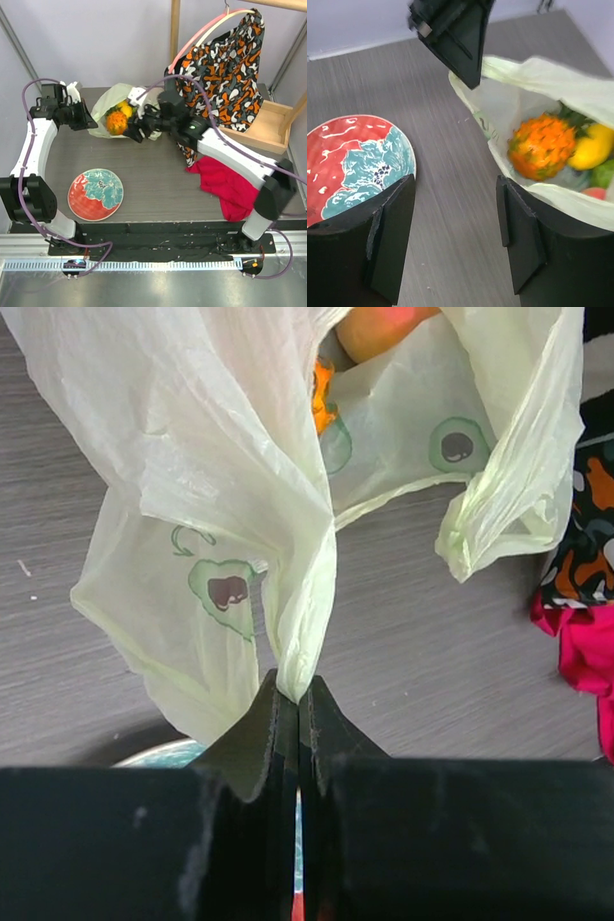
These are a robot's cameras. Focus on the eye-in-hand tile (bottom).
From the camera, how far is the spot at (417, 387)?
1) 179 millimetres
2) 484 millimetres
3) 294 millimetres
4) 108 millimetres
3) 294 millimetres
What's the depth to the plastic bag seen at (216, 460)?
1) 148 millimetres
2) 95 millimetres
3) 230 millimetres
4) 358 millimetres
1) 148 millimetres
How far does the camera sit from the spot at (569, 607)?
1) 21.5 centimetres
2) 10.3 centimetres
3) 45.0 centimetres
3) 45.0 centimetres
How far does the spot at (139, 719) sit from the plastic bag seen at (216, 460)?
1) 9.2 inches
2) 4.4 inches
1) 9.2 inches
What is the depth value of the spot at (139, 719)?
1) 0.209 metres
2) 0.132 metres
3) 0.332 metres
3) 0.332 metres
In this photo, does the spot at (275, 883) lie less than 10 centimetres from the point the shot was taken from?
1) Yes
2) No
1) Yes
